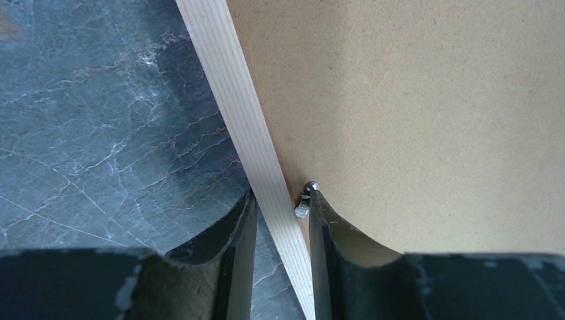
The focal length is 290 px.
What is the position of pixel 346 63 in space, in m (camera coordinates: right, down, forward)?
(0.027, -0.045, 0.133)

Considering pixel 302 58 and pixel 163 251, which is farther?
pixel 163 251

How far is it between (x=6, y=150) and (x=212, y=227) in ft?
0.301

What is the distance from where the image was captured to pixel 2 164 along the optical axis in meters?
0.115

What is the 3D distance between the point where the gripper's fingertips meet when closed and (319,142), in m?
0.034

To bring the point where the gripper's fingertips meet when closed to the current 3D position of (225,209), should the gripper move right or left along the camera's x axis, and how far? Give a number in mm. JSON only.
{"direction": "left", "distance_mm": 31}

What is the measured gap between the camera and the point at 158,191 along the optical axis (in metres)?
0.139

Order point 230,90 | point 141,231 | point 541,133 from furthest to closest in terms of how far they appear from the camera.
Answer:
point 541,133, point 141,231, point 230,90

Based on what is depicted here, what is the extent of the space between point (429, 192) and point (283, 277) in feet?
0.364

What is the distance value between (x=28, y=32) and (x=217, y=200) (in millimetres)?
98

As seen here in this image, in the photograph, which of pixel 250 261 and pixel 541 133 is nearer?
pixel 250 261

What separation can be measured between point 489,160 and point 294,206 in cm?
13.0

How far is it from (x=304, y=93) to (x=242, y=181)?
0.180 feet

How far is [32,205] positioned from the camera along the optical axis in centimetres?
12.6

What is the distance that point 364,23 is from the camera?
0.126 metres

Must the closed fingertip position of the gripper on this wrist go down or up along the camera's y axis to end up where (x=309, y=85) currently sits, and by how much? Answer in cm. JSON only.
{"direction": "up", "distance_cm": 5.3}

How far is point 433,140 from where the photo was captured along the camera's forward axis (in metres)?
0.167

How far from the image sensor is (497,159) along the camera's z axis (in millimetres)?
185

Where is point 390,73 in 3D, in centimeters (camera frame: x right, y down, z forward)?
(5.1, -4.3, 14.1)

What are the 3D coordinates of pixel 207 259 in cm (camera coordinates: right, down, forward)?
(-1.9, 2.3, 6.8)

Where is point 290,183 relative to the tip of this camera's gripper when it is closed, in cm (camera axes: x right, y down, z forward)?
(0.4, -0.6, 0.8)

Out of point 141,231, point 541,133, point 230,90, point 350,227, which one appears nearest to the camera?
point 350,227

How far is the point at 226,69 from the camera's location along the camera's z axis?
115 millimetres

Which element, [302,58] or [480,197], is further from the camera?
[480,197]

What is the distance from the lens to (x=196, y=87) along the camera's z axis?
0.122m

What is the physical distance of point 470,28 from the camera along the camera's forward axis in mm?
140
